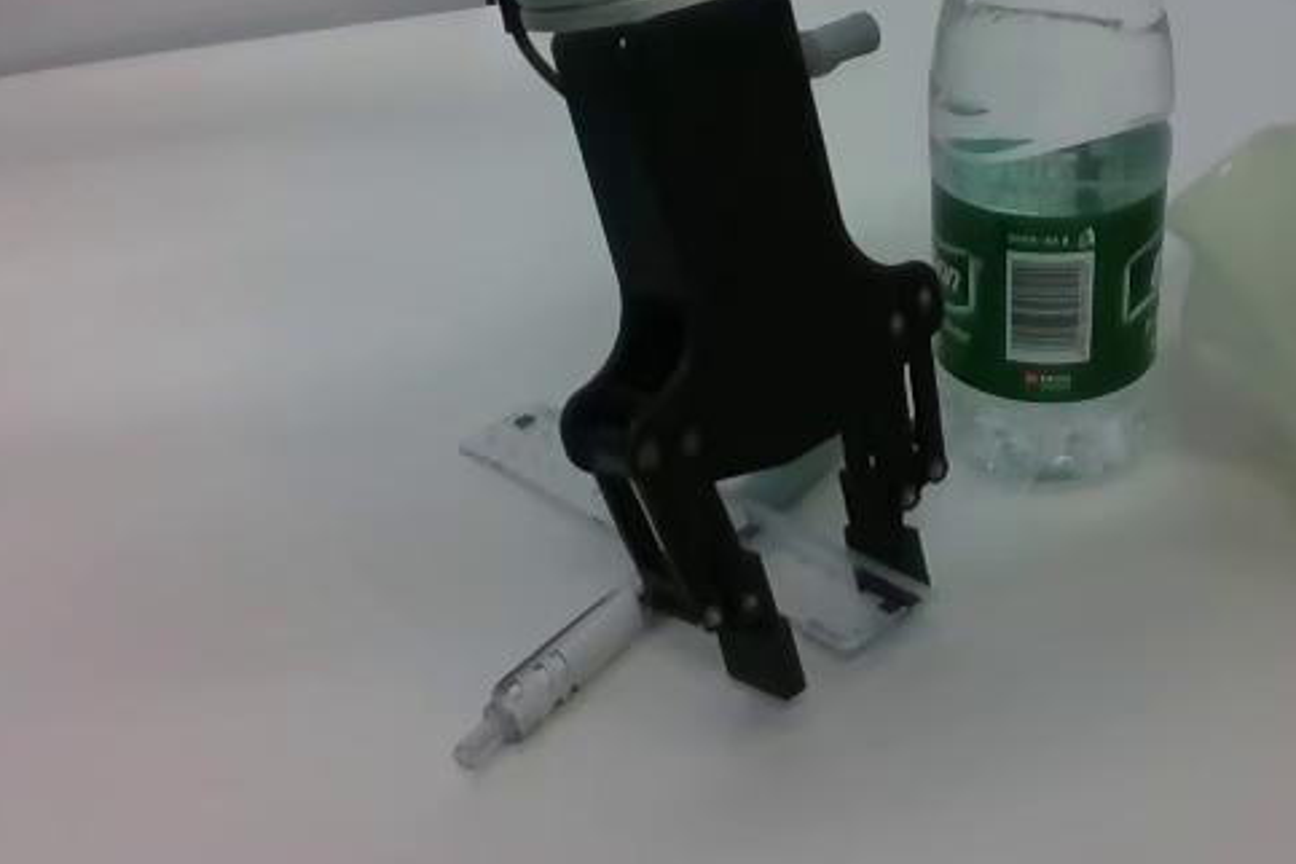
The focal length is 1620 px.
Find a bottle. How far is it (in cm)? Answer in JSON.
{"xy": [1055, 36], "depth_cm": 37.4}
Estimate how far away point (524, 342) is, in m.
0.507
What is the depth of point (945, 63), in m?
0.389
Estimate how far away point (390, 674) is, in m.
0.377
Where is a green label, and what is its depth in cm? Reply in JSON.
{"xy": [1050, 296], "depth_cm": 39.5}
